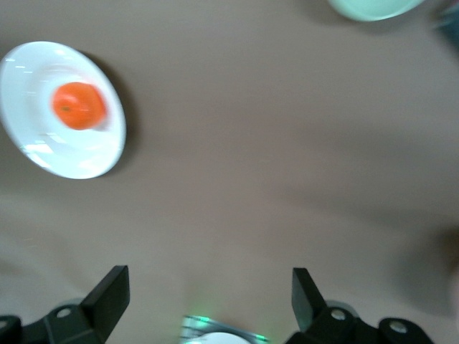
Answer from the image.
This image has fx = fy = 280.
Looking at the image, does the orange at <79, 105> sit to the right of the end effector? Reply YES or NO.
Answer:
NO
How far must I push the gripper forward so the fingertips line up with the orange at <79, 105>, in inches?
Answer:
Close to 10.5 in.
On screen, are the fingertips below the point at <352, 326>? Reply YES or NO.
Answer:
NO.
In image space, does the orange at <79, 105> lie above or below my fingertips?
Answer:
In the image, the orange at <79, 105> is above the fingertips.
